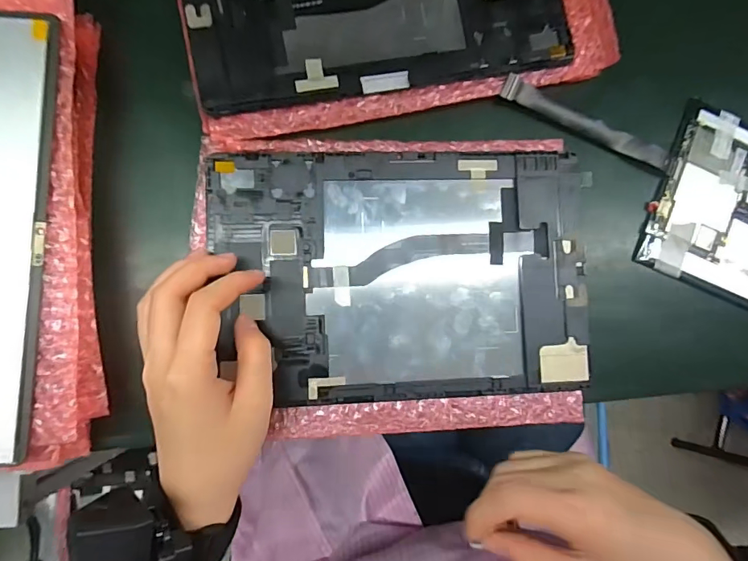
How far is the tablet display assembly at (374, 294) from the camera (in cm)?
29.7
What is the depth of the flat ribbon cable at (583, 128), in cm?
31.3
